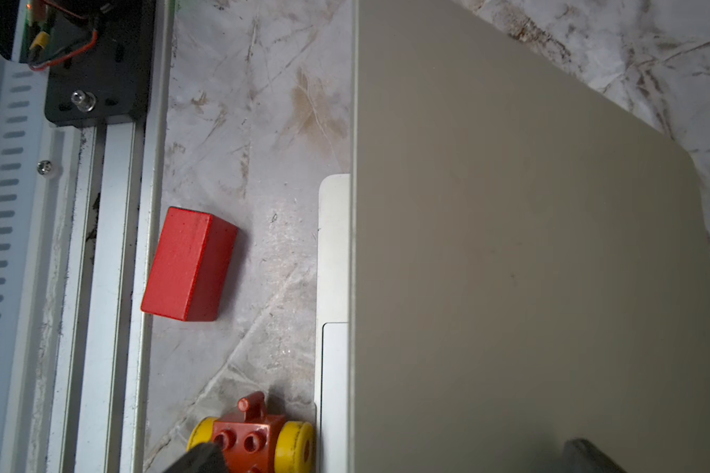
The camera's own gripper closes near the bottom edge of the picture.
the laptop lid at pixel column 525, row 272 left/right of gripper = right
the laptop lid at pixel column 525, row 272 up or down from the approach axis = up
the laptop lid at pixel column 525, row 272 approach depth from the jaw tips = 3.0 centimetres
